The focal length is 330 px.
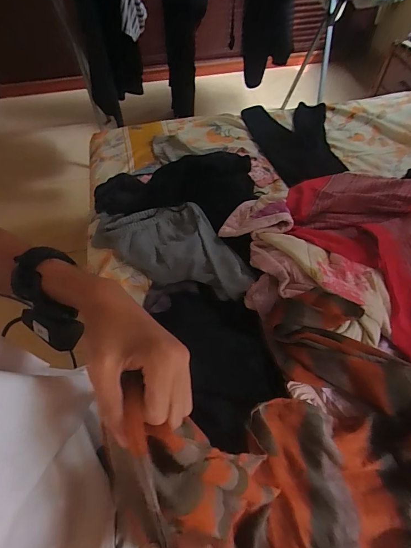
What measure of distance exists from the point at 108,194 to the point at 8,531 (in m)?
1.11

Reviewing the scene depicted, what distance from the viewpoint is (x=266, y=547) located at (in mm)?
632

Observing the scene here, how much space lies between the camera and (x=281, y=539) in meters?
0.64

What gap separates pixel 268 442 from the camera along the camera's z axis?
67.5 centimetres

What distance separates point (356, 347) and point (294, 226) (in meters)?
0.38

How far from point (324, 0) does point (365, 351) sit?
2.48 m

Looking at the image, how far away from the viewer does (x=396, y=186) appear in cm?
105.7

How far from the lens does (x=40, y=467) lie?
0.27 metres

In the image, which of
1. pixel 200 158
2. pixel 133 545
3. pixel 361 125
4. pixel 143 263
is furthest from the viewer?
pixel 361 125

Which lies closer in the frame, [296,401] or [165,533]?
[165,533]

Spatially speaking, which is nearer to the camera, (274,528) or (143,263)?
(274,528)

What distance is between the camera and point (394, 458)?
0.71 metres

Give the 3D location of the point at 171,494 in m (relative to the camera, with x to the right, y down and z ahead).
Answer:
(-0.031, 0.199, 0.292)

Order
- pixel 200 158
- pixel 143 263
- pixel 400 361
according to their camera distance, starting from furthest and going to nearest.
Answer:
pixel 200 158 > pixel 143 263 > pixel 400 361

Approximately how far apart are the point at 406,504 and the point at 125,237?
0.97 meters

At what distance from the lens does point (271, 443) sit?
2.210ft

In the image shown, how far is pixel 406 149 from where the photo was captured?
140.9cm

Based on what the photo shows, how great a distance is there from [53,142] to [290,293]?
7.872ft

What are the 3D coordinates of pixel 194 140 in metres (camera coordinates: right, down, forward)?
(-0.050, -0.592, 1.445)

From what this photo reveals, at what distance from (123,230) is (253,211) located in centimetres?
42.3

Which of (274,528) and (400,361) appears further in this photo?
(400,361)

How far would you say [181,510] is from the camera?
0.30 m

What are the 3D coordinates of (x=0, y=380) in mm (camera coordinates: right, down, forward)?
(-150, 77, 235)
